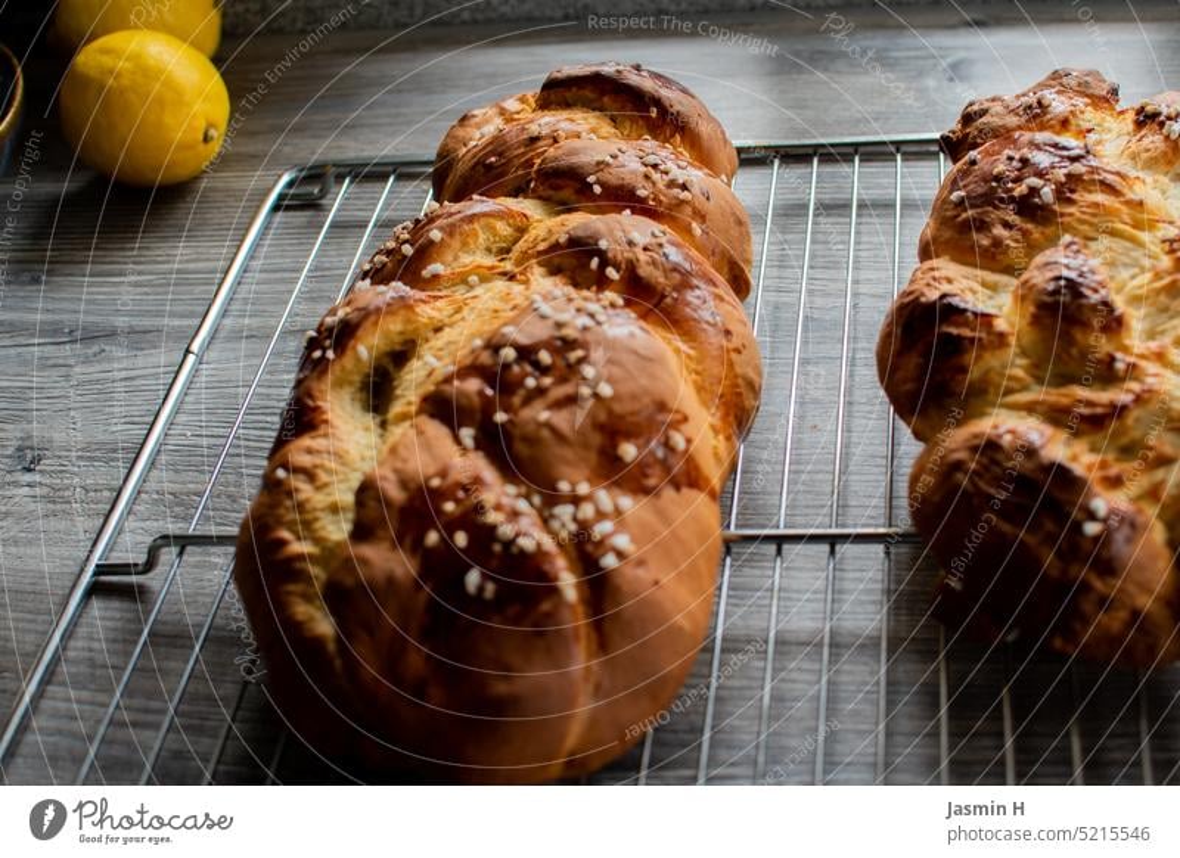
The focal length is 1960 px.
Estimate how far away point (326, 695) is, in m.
0.64
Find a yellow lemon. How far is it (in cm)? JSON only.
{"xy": [143, 108], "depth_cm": 89.5}
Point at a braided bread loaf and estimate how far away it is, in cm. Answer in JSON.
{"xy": [514, 448], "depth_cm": 64.8}
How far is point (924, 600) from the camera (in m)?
0.70
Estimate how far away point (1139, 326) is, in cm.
67.1
